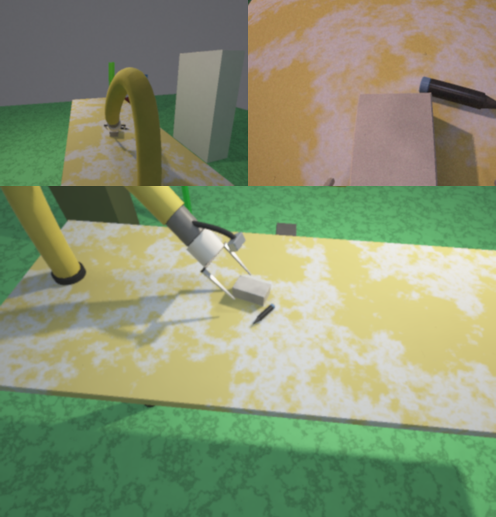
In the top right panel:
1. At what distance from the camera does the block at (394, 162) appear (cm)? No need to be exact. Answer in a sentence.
The range from the camera to the block at (394, 162) is 11 cm.
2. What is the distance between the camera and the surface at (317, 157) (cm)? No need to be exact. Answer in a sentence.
Seen from the camera, the surface at (317, 157) lies at a depth of 16 cm.
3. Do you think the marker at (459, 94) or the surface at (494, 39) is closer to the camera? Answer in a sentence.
Comparing the marker at (459, 94) with the surface at (494, 39), the nearer to the camera is the marker at (459, 94).
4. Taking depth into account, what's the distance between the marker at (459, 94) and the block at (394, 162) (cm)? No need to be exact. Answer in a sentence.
The real-world distance between the marker at (459, 94) and the block at (394, 162) is approximately 9 cm.
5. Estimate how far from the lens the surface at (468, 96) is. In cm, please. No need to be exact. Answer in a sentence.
Seen from the camera, the surface at (468, 96) lies at a depth of 15 cm.
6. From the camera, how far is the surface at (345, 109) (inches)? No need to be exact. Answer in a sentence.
The estimated depth of the surface at (345, 109) from the camera is 7 in.
